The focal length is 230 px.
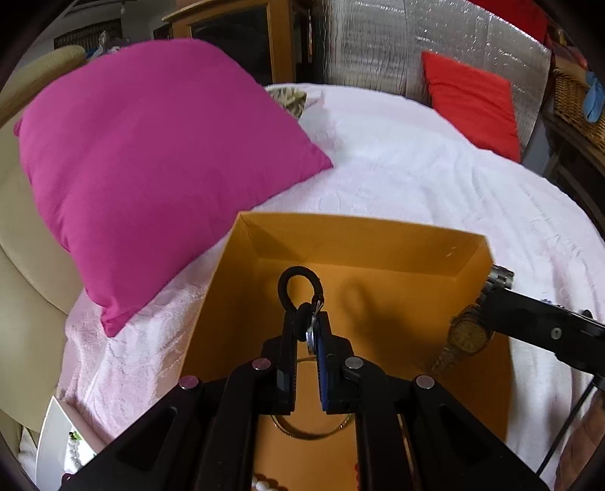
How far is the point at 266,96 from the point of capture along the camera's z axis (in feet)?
0.91

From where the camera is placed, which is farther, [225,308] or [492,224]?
[492,224]

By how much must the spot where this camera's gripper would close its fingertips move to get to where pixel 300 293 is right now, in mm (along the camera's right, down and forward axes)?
(-1, -6, 67)

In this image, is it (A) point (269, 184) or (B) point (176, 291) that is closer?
(B) point (176, 291)

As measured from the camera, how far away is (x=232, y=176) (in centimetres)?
22.5

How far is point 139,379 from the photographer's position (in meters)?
0.16

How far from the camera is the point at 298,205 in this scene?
28.3 centimetres

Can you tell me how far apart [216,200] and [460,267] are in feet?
0.79

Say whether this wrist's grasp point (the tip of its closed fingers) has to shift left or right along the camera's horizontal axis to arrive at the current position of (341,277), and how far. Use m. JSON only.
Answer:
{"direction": "right", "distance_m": 0.035}

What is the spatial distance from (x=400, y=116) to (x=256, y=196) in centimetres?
37.7

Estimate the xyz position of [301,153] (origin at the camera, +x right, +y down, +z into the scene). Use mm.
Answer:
(-1, -148, 302)

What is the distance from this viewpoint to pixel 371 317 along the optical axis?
7.04 inches

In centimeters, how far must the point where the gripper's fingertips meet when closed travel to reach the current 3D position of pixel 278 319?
5.7

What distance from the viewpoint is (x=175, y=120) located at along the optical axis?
0.17 meters

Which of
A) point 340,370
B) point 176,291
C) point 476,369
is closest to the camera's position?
point 340,370

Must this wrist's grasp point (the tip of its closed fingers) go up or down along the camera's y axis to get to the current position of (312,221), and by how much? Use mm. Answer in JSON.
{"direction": "up", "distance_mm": 63}

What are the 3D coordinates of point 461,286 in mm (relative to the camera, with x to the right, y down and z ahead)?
(145, 25, 174)

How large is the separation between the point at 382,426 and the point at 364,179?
327 millimetres

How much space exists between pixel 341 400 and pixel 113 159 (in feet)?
0.76

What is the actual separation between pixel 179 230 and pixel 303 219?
116 mm

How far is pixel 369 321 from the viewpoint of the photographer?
0.18 metres

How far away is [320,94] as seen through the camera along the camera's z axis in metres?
0.41

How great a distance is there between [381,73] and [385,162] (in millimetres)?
619

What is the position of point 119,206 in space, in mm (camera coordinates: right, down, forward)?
(-153, -45, 147)

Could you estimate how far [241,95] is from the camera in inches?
9.26

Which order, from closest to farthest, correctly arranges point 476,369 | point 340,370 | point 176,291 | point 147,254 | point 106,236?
1. point 340,370
2. point 476,369
3. point 106,236
4. point 147,254
5. point 176,291
